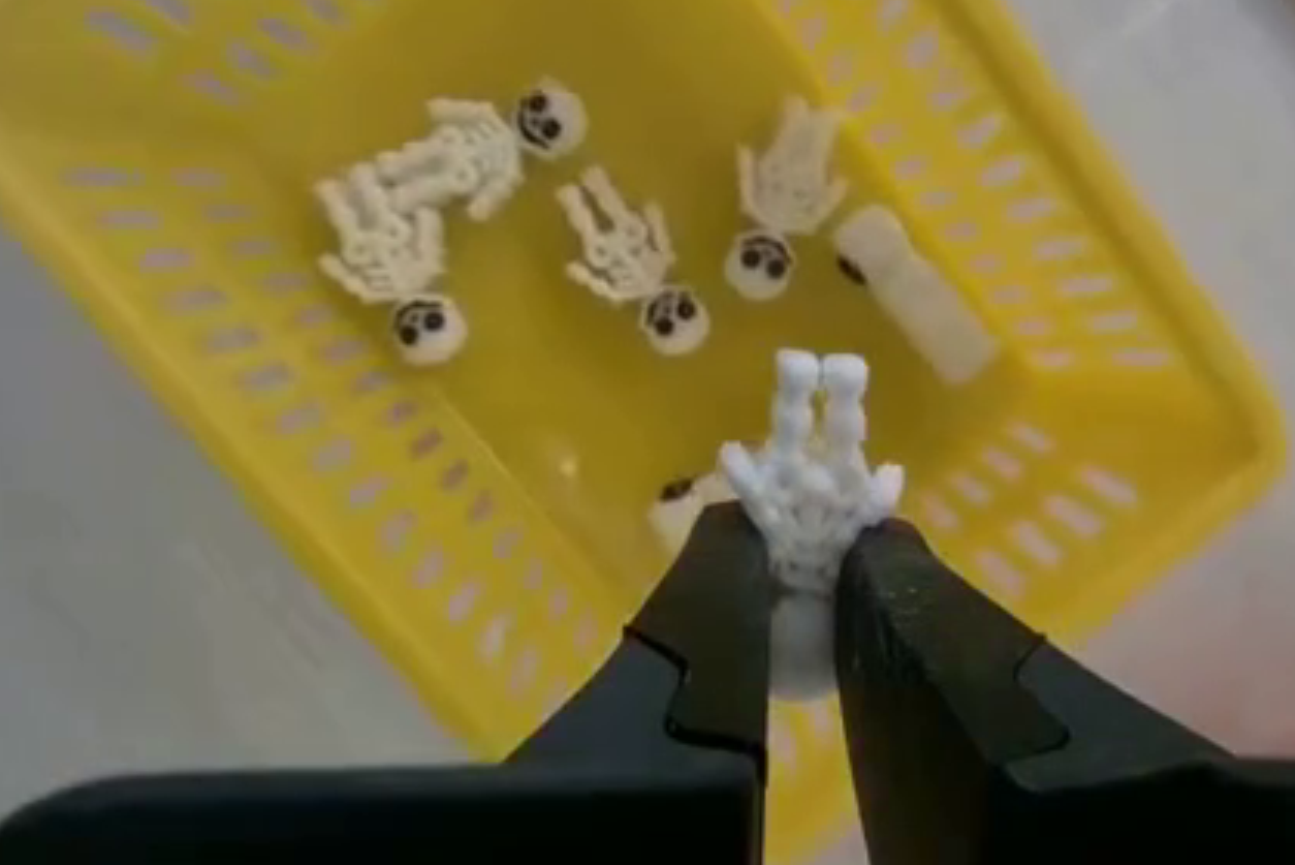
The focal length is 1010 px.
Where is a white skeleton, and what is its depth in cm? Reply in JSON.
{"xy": [627, 261], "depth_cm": 17.0}
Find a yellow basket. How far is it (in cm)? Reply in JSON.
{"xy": [199, 41], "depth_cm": 14.6}
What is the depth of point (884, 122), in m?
0.165
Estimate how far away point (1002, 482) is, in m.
0.171
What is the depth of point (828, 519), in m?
0.104
